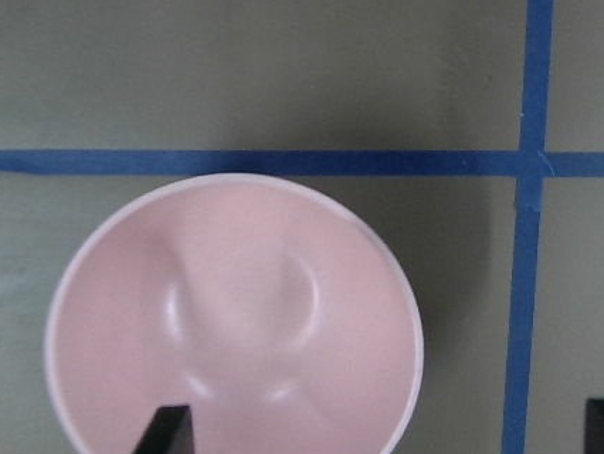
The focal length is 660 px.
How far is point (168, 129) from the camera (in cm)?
24.9
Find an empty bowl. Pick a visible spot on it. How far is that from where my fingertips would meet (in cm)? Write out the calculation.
Where the fingertips would meet: pixel (385, 418), depth ≈ 16.0 cm
Empty bowl: pixel (236, 335), depth ≈ 26.0 cm
Ahead = object depth - fingertip depth = 26.0 - 16.0 = 10.0 cm
Right of the fingertips ≈ -5.1 cm
Down from the fingertips ≈ 0.3 cm
Straight-line distance = √(ahead² + right² + down²) = √(10.0² + (-5.1)² + 0.3²) = 11.2 cm
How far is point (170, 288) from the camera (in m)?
0.255
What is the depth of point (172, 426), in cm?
13.4
